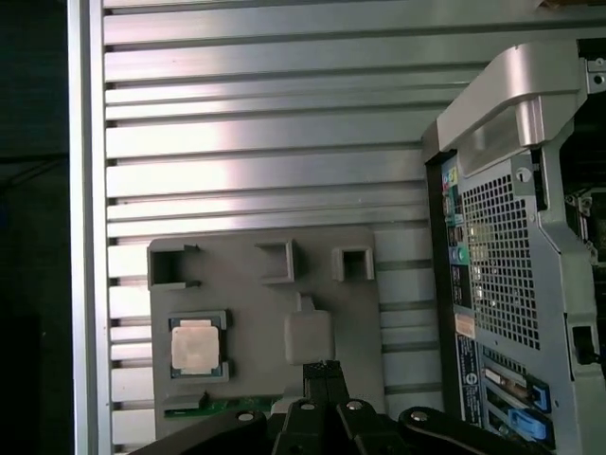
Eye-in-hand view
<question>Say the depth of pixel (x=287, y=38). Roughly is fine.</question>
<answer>Pixel (x=287, y=38) sits about 0.39 m away.</answer>
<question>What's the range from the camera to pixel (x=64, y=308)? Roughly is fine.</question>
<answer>About 1.19 m from the camera.</answer>
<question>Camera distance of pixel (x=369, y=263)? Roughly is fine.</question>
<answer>0.32 m or so.</answer>
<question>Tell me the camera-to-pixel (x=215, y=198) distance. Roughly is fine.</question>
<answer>Looks like 0.37 m.</answer>
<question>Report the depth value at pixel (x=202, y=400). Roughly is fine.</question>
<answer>Roughly 0.34 m.</answer>
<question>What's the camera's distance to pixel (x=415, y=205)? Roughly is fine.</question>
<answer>0.37 m or so.</answer>
